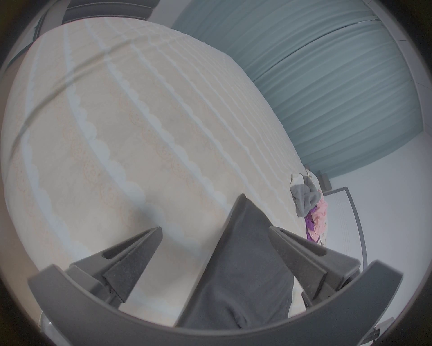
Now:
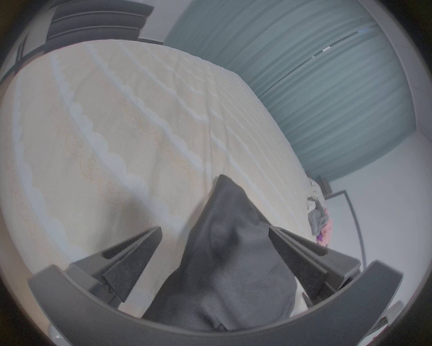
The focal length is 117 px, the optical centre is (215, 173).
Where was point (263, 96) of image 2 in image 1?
[258, 80]
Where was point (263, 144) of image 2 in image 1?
[214, 78]
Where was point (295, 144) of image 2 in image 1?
[293, 132]
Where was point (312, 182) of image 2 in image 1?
[309, 172]
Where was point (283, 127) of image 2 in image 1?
[279, 113]
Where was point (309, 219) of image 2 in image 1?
[292, 193]
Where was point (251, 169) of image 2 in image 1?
[168, 68]
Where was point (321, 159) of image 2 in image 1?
[320, 151]
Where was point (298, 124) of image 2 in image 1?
[296, 110]
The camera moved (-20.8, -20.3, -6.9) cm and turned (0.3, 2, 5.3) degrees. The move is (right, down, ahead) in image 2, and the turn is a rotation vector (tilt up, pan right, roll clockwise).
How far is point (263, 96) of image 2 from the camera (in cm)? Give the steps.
In image 1: (258, 80)
Lens distortion: too large to triangulate
Depth by eye ≈ 118.4 cm
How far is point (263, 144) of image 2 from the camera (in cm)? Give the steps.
In image 1: (214, 78)
Lens distortion: too large to triangulate
Depth by eye ≈ 38.2 cm
